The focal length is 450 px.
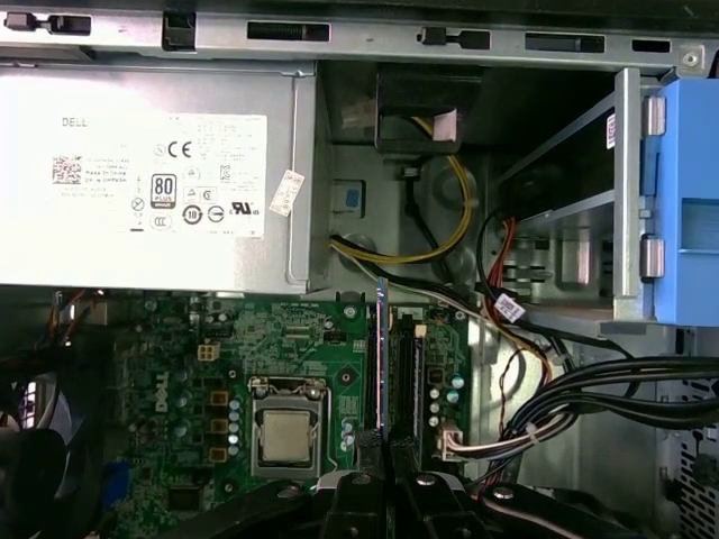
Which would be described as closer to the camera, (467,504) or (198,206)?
(467,504)

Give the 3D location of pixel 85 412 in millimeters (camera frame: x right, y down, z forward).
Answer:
(-144, 73, 234)

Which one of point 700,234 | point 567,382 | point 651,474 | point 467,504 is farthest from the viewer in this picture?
point 651,474

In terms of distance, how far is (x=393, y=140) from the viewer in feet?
0.516

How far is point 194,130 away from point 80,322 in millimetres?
158

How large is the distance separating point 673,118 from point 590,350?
0.198 meters

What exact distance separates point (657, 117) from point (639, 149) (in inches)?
0.45

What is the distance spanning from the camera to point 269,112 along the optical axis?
6.08 inches

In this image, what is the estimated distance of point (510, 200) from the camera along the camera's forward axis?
0.274 metres

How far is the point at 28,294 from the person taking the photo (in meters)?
0.224

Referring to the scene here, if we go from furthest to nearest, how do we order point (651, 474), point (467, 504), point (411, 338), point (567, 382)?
point (651, 474) → point (411, 338) → point (567, 382) → point (467, 504)

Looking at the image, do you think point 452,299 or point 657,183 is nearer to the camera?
point 657,183

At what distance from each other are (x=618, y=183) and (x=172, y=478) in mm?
302

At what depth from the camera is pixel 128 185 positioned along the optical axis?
0.154m

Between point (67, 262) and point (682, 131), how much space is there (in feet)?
0.693

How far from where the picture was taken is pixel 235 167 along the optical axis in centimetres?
15.4

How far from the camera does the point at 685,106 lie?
0.472 feet

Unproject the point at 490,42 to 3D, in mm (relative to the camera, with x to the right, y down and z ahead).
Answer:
(44, -77, 147)

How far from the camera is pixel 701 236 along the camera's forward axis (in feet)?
0.474

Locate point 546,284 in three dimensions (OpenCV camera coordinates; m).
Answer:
(0.128, 0.007, 0.302)

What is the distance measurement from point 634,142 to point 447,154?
61 millimetres

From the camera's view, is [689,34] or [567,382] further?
[567,382]

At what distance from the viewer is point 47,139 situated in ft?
0.506
